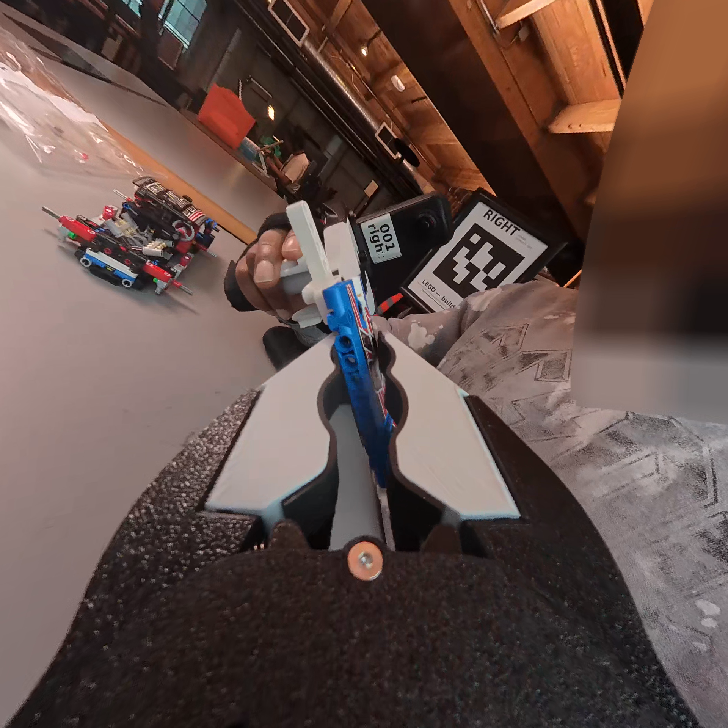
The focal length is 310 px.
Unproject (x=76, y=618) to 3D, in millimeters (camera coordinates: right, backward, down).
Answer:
(-111, -117, 98)

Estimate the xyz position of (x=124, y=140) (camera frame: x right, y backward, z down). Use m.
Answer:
(-0.417, -0.531, -0.388)

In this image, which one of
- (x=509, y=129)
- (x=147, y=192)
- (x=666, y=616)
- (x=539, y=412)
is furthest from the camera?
(x=509, y=129)

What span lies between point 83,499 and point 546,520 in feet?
0.668

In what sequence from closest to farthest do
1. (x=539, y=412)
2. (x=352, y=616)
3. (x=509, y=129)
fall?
(x=352, y=616) → (x=539, y=412) → (x=509, y=129)

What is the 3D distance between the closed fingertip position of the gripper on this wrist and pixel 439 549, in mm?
109

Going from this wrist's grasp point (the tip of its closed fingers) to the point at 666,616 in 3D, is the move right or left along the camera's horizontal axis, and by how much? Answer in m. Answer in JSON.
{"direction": "right", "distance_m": 0.171}

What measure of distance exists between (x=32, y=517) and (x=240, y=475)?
144 mm

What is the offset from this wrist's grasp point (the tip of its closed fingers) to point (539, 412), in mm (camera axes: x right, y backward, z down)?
(154, -116, 57)

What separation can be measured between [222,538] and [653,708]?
0.068 metres

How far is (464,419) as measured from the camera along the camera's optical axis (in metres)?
0.086

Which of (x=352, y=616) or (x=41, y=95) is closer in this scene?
(x=352, y=616)

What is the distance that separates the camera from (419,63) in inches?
124.59

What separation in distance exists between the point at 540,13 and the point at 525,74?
18.49 inches

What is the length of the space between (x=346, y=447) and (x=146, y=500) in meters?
0.291

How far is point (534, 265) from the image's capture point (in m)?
0.677

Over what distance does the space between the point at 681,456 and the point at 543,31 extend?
183.53 inches

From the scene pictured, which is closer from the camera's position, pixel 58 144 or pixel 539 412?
pixel 539 412

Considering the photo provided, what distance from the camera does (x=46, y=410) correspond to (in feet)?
0.566

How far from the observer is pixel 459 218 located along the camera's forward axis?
75.8 centimetres

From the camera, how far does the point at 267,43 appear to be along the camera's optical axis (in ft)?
16.402

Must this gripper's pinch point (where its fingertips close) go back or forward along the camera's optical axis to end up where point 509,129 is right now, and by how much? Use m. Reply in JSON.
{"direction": "forward", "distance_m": 3.502}

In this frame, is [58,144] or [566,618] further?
[58,144]

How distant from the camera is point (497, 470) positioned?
0.072 m

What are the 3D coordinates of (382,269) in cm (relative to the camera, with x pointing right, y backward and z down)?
(7.3, -123.2, -38.2)

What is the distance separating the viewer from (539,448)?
252 mm

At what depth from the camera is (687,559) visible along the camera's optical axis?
7.00 inches
